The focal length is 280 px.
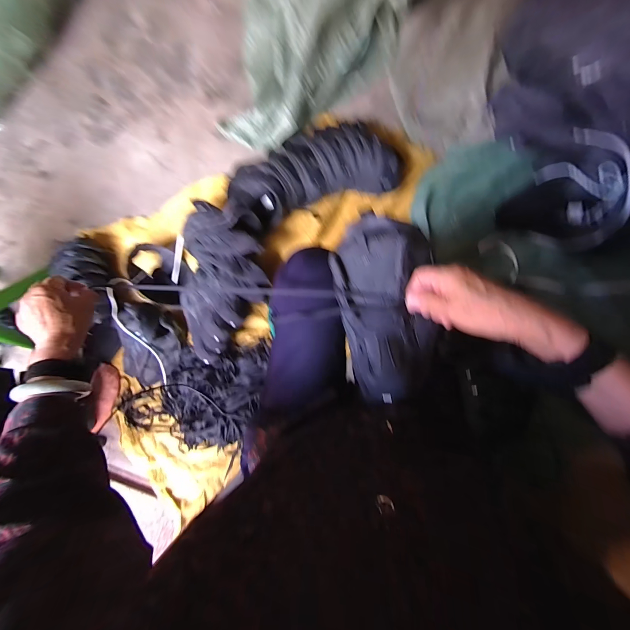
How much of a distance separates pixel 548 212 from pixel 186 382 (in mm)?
1067

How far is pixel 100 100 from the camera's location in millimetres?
983

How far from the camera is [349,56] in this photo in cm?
78.7

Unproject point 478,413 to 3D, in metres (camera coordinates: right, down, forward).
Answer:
(0.384, 0.231, 0.667)

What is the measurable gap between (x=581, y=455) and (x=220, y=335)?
764 mm

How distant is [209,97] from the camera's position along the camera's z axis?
93.5 centimetres

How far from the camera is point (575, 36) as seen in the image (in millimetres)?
547

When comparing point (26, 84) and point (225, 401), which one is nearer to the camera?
point (225, 401)

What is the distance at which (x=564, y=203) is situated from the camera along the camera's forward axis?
2.262 feet

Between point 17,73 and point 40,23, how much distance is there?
208 millimetres

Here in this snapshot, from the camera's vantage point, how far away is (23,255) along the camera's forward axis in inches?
41.80

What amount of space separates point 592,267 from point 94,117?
5.278 feet

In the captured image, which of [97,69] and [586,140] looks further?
[97,69]

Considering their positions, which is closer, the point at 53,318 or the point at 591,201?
the point at 53,318

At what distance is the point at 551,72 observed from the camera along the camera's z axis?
0.597 metres

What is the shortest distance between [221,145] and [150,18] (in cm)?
55.4

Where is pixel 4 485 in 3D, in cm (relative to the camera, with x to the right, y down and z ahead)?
(-30.0, 16.5, 27.5)

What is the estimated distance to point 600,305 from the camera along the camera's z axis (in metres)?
0.781

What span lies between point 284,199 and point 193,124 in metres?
0.482

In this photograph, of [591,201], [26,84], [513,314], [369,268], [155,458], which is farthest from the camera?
[26,84]

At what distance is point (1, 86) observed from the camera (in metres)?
1.021

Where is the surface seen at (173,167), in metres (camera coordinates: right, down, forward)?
(-0.481, -0.502, 0.966)

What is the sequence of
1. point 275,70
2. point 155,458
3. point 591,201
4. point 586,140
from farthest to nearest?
point 155,458 → point 275,70 → point 591,201 → point 586,140
